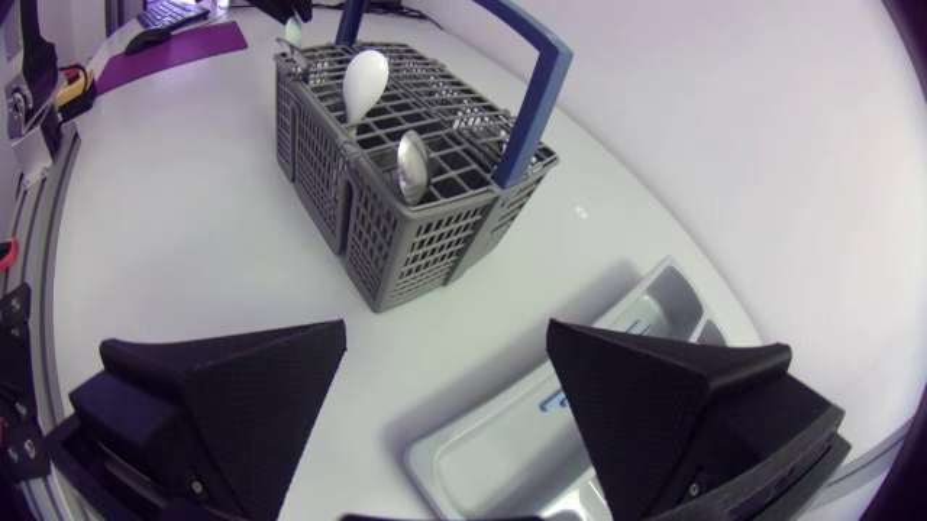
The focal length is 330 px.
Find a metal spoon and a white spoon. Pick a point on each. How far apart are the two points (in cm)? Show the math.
Metal spoon: at (410, 164), depth ≈ 14.3 cm
White spoon: at (362, 73), depth ≈ 16.9 cm
Difference in the image plane ≈ 7.2 cm
Depth difference = 16.9 − 14.3 = 2.6 cm
Total distance = √(difference in the image plane² + depth difference²) = √(7.2² + 2.6²) = 7.7 cm
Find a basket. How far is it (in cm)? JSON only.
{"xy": [391, 217], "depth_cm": 17.3}
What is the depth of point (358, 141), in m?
0.177
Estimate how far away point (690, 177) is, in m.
0.500
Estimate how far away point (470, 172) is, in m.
0.191
